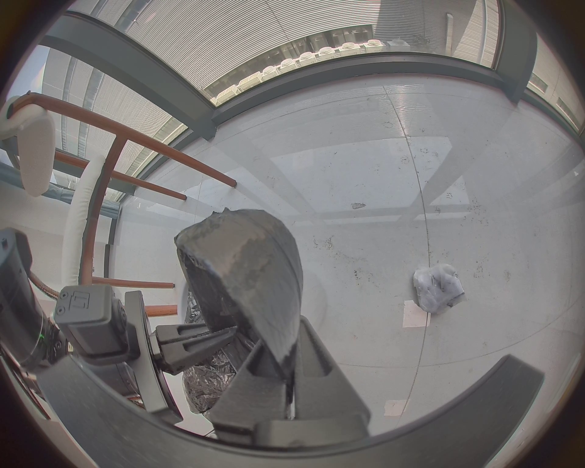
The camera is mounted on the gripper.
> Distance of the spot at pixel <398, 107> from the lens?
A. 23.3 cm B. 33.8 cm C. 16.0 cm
B
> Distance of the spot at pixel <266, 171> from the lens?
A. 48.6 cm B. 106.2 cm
A
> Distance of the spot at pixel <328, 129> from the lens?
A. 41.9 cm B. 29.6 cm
A
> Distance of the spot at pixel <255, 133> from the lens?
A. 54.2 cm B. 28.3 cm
A
